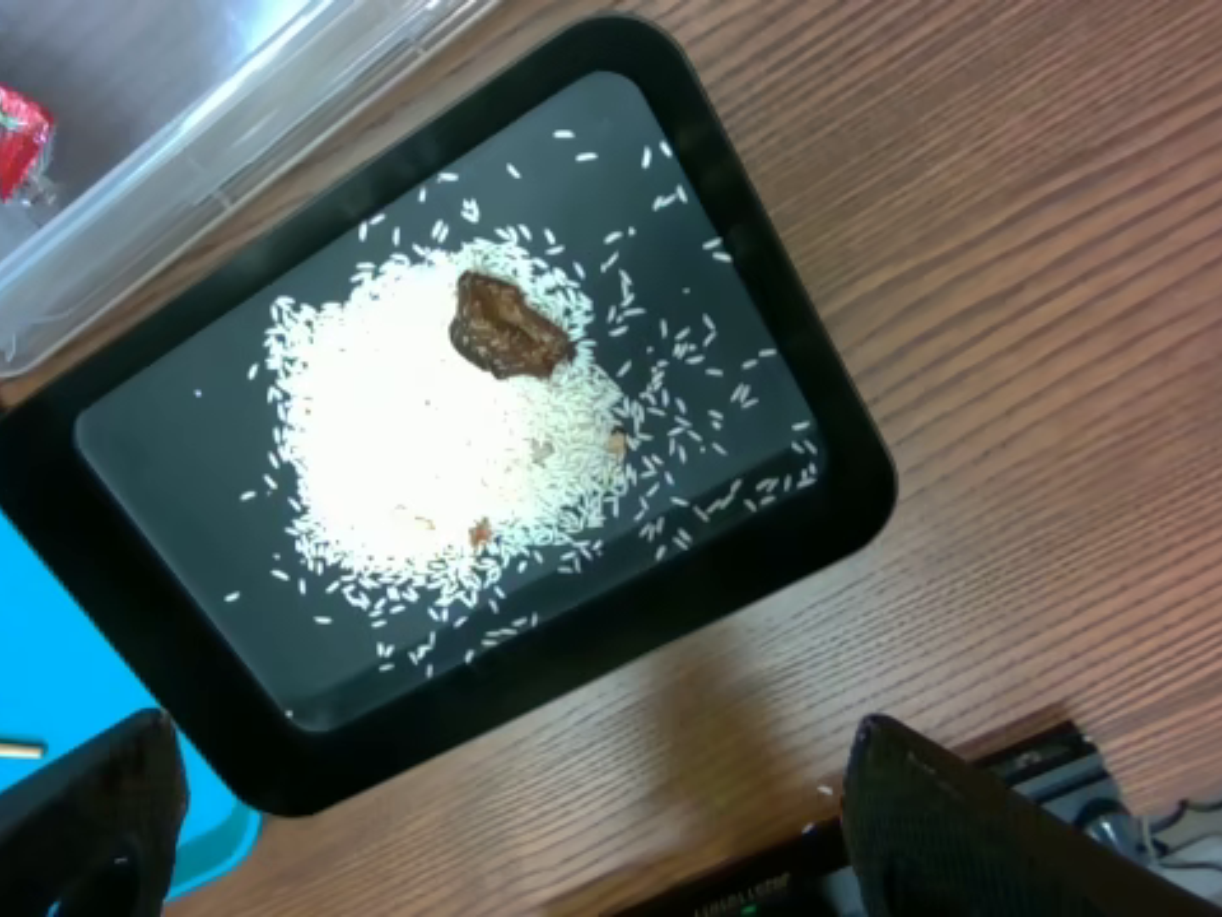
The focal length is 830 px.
> Could you say which is larger in real life, the brown scrap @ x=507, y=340 or the black tray @ x=113, y=457?
The black tray
> Which way, left or right, should the brown scrap be dragged across the image to reach the black tray @ x=113, y=457?
Left
